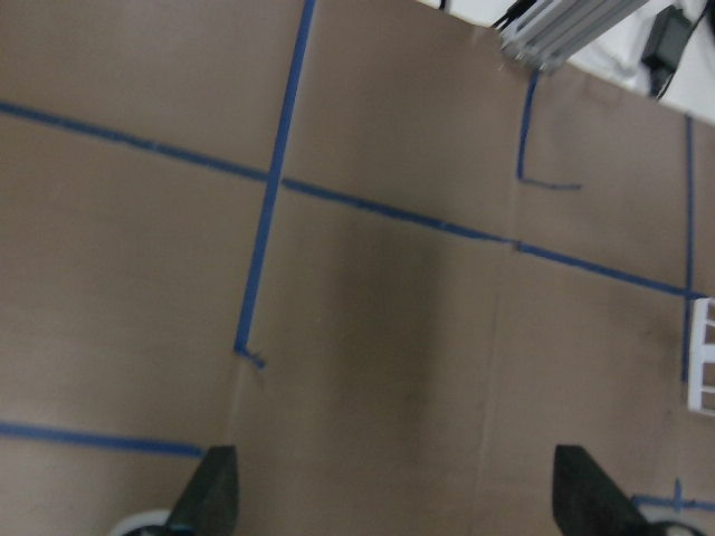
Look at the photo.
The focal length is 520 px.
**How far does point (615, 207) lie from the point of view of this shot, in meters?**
It's about 0.495 m away.

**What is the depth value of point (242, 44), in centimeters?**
Depth: 42.2 cm.

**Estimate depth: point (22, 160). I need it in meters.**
Estimated at 0.400 m.

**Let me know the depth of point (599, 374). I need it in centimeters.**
50.5 cm.

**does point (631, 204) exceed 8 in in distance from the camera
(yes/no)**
yes

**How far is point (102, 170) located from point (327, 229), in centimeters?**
Just about 18.5 cm.

